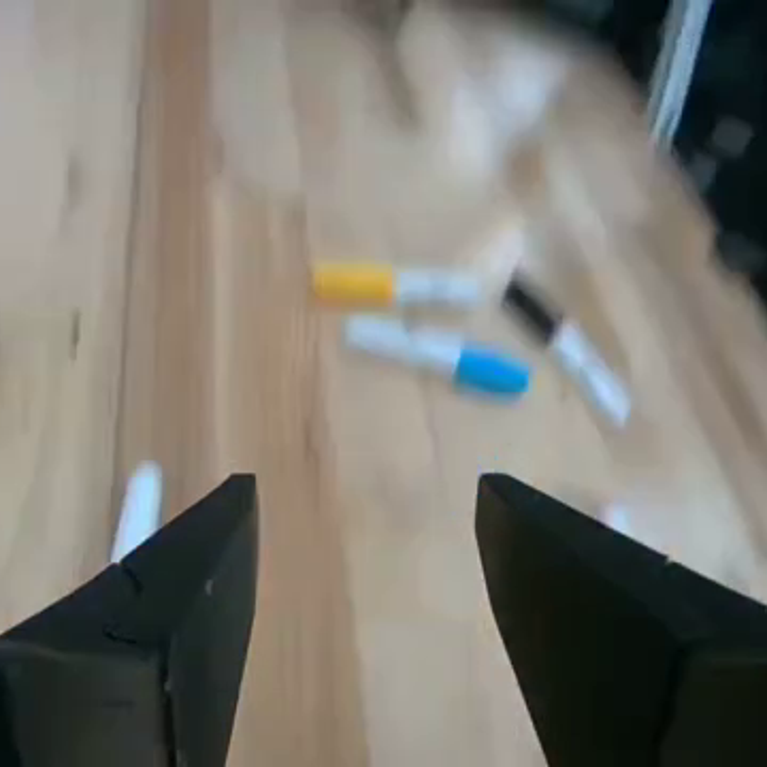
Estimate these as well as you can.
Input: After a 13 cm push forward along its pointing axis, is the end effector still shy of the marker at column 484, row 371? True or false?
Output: true
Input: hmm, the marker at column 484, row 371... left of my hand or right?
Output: right
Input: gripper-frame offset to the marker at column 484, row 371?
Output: right 6.3 cm, down 3.7 cm, forward 18.2 cm
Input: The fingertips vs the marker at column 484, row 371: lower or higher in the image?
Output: lower
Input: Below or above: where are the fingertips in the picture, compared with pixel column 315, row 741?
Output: above
